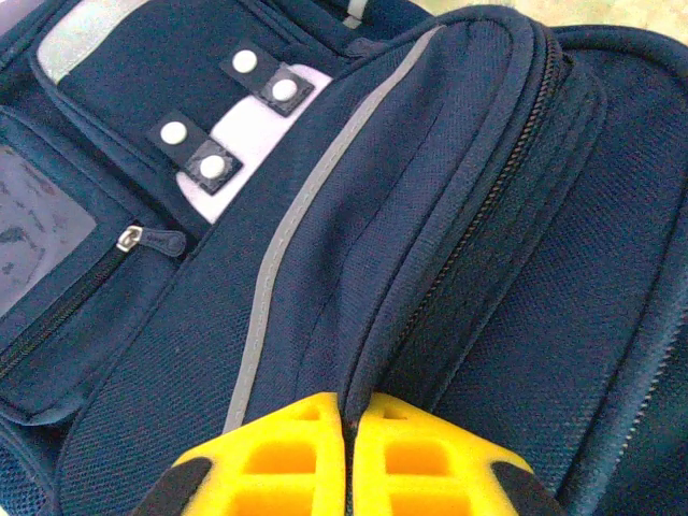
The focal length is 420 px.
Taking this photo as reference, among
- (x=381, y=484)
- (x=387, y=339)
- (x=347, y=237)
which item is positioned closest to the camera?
(x=381, y=484)

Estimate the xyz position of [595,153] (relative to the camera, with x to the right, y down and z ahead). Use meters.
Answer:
(0.061, -0.025, 0.102)

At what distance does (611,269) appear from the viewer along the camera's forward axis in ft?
0.303

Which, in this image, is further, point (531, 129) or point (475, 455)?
point (531, 129)

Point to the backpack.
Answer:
(452, 161)

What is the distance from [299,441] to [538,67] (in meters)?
0.088

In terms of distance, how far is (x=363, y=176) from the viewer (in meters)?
0.103

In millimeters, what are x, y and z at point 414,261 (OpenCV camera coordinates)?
(13, 1, 81)

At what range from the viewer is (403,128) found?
0.104 m

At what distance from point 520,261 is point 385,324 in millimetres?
37

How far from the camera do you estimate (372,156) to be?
104mm

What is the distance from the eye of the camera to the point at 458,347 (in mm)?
91

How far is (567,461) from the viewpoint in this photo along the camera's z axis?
0.257ft

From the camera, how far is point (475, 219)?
8.6cm

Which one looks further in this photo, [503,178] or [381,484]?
[503,178]

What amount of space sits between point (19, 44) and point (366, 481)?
298mm

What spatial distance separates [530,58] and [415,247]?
48mm

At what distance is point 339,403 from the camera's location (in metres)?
0.082
